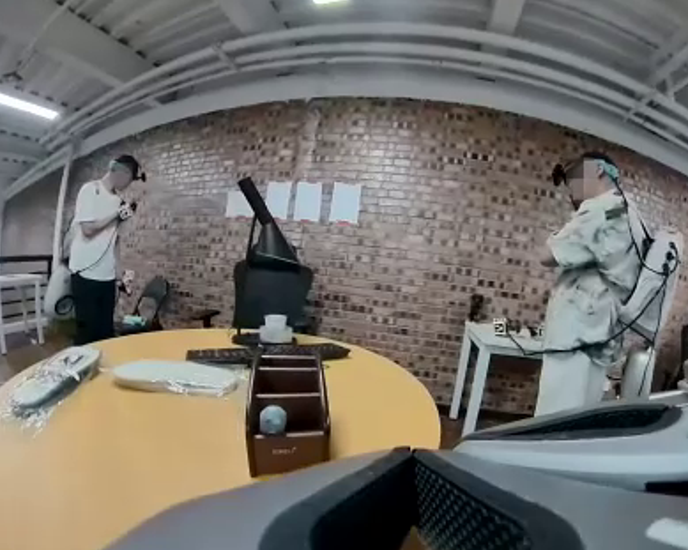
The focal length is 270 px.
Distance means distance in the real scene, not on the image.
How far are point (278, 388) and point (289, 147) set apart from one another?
216.3 centimetres

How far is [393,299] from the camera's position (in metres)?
1.895

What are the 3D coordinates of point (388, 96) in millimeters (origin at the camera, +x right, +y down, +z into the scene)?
(280, -1408, 1933)

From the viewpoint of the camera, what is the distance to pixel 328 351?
0.777 metres

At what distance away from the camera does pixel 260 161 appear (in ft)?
7.294

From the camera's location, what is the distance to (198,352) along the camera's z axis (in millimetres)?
675

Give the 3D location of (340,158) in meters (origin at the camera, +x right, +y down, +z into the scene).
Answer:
(-0.049, -0.890, 2.031)

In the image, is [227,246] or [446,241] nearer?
[446,241]

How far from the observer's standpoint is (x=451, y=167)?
5.886 feet

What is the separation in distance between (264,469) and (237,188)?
235.5cm

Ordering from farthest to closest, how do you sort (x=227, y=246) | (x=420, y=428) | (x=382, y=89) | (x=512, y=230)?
(x=227, y=246)
(x=382, y=89)
(x=512, y=230)
(x=420, y=428)

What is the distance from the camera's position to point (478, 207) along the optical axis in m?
1.732

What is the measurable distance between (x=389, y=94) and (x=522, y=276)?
172.5 centimetres

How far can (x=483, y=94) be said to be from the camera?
172.6cm

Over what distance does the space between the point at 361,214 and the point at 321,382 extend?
5.675 ft

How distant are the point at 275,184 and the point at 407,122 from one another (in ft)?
3.681

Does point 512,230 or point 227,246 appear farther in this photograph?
point 227,246

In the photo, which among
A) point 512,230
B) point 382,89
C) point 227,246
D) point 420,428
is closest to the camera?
point 420,428

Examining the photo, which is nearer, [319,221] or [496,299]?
[496,299]

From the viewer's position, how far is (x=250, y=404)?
1.028 ft

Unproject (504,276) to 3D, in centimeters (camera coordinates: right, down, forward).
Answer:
(112.3, -1.8, 166.4)

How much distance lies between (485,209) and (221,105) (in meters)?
2.494

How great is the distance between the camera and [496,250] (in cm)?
168.8
